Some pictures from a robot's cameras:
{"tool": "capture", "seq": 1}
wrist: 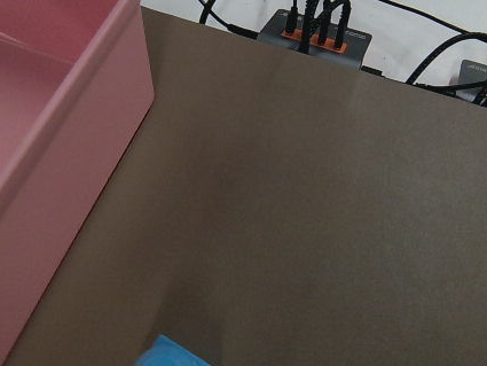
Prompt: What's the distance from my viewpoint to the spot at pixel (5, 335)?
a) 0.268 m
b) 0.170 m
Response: a)

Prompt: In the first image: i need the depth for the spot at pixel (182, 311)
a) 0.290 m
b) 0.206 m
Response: a)

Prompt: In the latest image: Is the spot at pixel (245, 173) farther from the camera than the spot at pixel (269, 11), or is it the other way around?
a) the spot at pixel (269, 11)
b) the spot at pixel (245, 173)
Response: a)

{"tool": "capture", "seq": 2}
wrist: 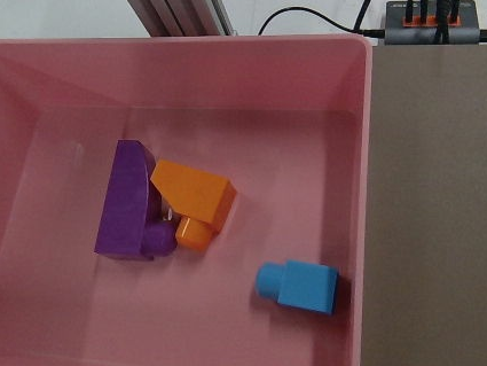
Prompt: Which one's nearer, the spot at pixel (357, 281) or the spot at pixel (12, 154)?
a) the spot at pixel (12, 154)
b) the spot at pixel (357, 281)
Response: b)

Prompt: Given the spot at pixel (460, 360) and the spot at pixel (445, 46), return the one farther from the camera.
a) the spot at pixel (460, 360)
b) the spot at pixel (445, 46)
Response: b)

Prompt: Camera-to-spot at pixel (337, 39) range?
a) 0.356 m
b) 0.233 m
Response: a)

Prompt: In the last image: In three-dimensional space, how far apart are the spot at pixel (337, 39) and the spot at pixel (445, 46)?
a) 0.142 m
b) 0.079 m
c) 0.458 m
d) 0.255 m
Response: a)

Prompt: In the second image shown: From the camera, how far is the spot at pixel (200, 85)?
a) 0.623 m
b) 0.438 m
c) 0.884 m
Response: b)

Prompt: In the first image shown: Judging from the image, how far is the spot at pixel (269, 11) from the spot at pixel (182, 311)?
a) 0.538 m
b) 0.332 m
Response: b)

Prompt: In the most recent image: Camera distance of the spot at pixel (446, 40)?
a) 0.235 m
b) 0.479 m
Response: b)

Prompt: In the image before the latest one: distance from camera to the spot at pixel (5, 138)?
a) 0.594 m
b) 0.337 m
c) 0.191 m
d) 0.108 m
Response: b)

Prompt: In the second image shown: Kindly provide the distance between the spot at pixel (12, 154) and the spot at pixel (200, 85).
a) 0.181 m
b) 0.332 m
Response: a)

